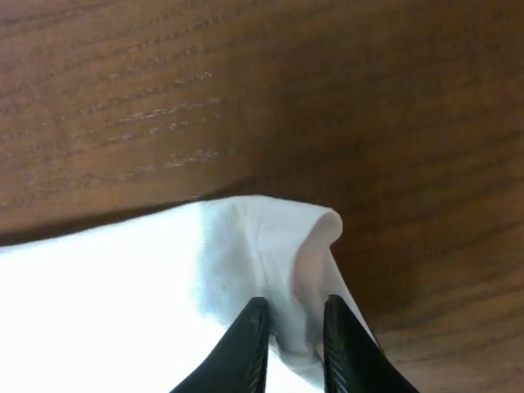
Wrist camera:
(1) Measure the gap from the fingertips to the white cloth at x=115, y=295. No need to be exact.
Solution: About 6 cm
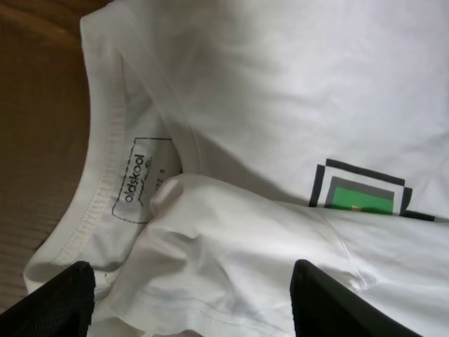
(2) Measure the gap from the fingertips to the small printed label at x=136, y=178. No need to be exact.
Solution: About 12 cm
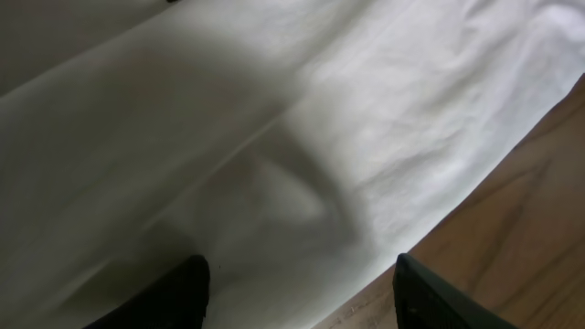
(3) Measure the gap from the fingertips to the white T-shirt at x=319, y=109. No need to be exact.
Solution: About 6 cm
